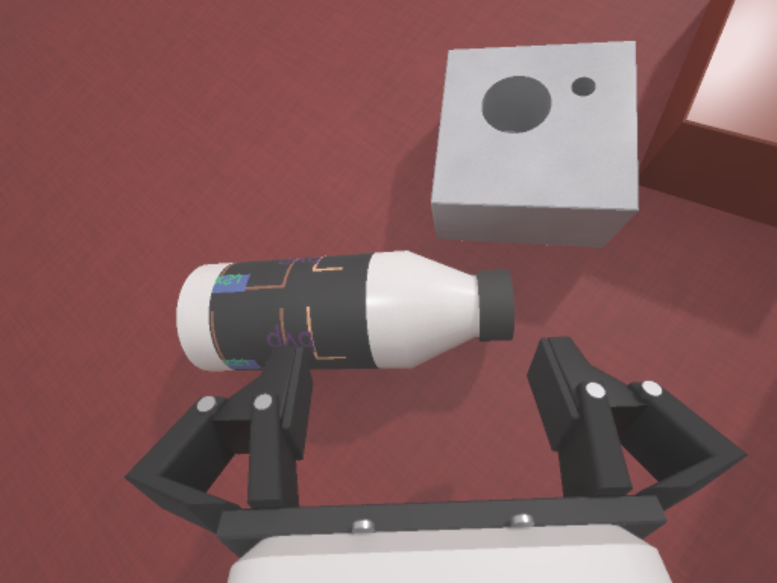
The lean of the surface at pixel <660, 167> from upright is 0 degrees.
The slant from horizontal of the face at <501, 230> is 90 degrees.
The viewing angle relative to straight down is 18 degrees.
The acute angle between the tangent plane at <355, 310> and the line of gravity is 79 degrees.
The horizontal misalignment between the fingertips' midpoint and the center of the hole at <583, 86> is 14 cm.
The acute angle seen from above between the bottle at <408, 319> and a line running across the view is 0 degrees.
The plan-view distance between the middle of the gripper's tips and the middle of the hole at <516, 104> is 12 cm.
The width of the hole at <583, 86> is 1 cm.
